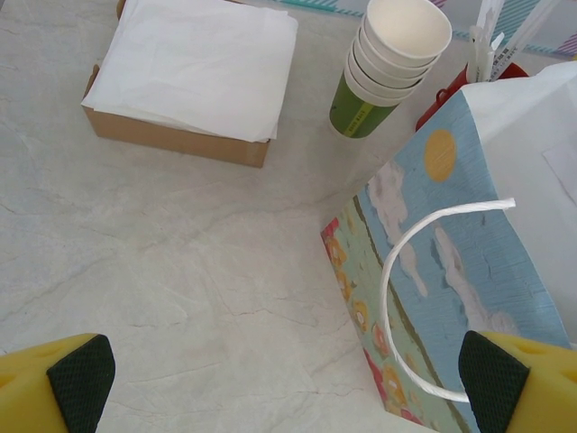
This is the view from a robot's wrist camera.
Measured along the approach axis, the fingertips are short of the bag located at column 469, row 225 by 10.0 cm.
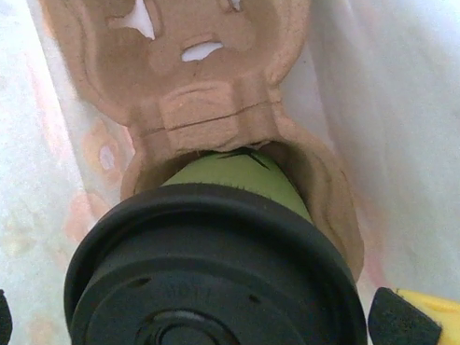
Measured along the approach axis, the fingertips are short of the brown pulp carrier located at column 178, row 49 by 13.8 cm.
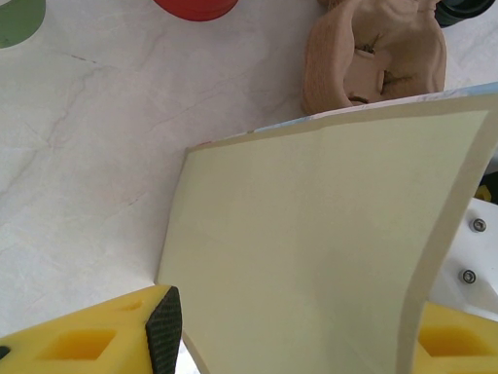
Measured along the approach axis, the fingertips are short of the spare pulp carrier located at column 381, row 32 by 25.3 cm.
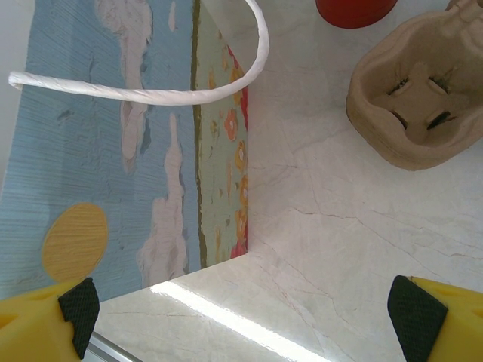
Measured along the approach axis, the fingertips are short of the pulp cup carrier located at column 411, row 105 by 19.8 cm.
